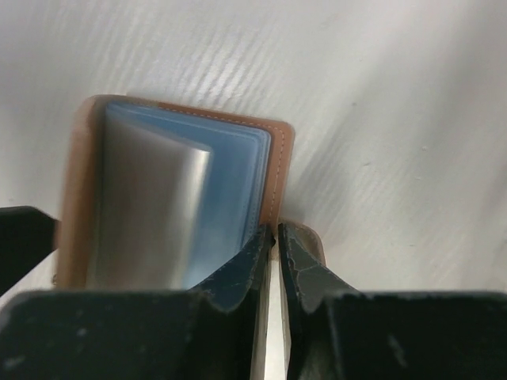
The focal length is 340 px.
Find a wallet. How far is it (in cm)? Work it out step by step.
Location: (176, 172)
Edge pixels: (65, 187), (278, 221)
Span in the image = √((278 - 65)² + (221 - 187)²) = 216 px
True span ≈ 8.9 cm
Distance = focal length · true span / span in the image = 340 · 8.9 / 216 = 14.0 cm
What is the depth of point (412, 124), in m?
0.14
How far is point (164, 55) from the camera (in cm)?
13.9
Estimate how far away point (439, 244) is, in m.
0.15
